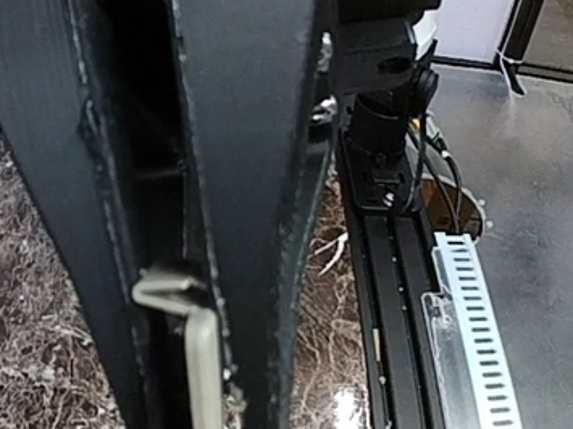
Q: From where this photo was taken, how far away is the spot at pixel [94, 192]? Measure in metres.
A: 0.067 metres
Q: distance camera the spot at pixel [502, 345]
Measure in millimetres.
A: 451 millimetres
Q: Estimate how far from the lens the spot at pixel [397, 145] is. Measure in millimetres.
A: 562 millimetres
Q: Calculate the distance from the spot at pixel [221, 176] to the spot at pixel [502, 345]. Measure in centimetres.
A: 44.9 centimetres
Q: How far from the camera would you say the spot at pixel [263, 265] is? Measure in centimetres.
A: 6.7 centimetres
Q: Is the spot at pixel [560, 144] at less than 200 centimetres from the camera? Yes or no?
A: yes
